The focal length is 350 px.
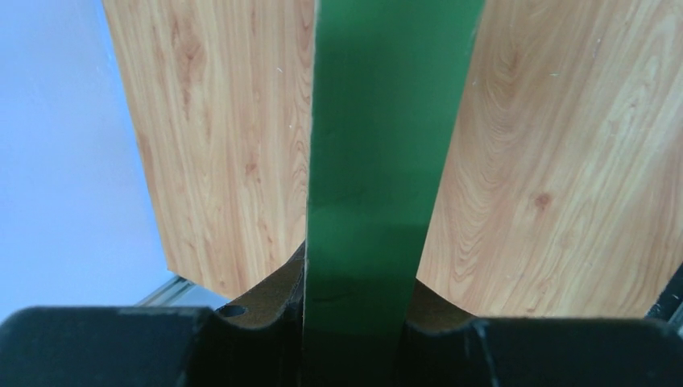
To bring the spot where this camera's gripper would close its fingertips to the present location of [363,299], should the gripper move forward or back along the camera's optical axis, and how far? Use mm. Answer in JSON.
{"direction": "back", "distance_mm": 79}

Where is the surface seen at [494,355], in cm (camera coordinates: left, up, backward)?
(-1.3, -1.4, -3.2)

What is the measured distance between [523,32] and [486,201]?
152mm

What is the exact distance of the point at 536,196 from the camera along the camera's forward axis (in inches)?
12.67

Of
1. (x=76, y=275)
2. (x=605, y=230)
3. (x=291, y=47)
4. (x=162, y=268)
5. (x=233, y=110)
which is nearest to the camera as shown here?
(x=605, y=230)

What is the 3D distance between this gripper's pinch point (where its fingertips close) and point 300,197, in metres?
0.31

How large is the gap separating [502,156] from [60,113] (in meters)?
0.56

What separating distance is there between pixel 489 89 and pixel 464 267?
0.19m

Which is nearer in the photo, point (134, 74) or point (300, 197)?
point (300, 197)

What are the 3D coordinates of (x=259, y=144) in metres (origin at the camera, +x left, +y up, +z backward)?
(0.114, 0.068, -0.451)

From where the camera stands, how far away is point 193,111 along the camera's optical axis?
18.89 inches

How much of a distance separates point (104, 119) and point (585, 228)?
0.64 metres

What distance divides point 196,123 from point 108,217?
24.3 cm

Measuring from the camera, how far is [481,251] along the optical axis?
1.220 feet

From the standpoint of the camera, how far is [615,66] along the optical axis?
257 millimetres

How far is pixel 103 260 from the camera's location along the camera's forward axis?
0.58m

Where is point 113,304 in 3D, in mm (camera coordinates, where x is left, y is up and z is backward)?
(421, -193, -621)

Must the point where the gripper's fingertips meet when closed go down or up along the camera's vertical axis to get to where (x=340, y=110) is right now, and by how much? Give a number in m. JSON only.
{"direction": "up", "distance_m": 0.031}

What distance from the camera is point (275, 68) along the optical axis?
391 mm

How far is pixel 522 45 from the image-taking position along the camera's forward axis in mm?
278

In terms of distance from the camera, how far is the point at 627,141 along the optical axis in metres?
0.27

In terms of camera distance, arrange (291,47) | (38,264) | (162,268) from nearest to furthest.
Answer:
(291,47) → (38,264) → (162,268)

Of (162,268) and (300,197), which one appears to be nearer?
(300,197)

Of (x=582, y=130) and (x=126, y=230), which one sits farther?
(x=126, y=230)

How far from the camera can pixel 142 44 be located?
0.47 m

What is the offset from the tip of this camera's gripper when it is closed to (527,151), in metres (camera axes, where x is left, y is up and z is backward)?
(-0.162, 0.058, -0.160)

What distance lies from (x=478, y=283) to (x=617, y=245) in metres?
0.14
